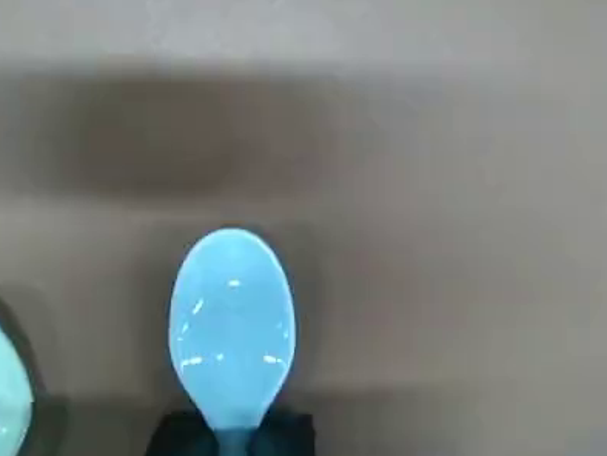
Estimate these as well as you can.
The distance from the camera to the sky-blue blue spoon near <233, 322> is 14.6 cm.
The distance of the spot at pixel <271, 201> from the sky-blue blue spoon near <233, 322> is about 3.3 cm.
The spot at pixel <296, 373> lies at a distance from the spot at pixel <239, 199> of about 5.2 cm.
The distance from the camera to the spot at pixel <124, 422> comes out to 16.2 cm.
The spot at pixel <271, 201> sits 15.5 cm from the camera.
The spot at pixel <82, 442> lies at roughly 16.2 cm from the camera.
